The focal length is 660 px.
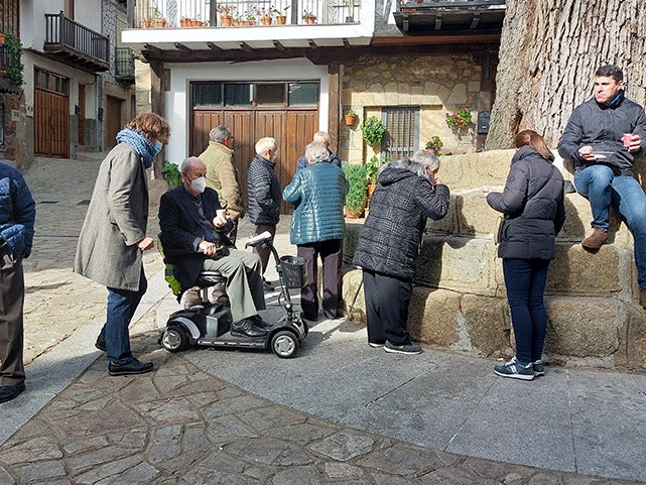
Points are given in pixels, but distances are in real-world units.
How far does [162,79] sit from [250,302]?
11.2 metres

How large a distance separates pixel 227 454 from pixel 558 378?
227 centimetres

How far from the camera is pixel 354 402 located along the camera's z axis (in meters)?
3.94

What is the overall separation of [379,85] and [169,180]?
4931 millimetres

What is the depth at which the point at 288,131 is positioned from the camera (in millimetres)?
14484

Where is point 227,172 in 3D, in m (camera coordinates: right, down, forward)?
(-0.97, -0.70, 6.59)

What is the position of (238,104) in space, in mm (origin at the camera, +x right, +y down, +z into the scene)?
(-1912, -3110, 14679)

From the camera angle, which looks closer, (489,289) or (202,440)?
(202,440)

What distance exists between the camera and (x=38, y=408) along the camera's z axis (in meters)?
3.79

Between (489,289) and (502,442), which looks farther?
(489,289)

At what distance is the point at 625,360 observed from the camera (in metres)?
4.52

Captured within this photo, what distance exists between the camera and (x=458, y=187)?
589 centimetres

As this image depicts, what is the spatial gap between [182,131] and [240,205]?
8.68m

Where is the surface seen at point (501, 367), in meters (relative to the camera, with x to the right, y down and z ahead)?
(1.16, 0.81, 4.40)

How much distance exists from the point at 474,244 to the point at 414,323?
0.74 metres

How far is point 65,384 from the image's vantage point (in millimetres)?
4192

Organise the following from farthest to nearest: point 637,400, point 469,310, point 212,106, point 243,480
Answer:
1. point 212,106
2. point 469,310
3. point 637,400
4. point 243,480

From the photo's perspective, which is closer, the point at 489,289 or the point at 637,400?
the point at 637,400

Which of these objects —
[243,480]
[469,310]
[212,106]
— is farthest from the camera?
[212,106]

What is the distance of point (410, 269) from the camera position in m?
4.83

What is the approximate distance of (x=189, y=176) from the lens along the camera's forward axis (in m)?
4.88

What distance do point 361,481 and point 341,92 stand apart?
11.7m

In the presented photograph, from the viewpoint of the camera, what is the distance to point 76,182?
731 inches
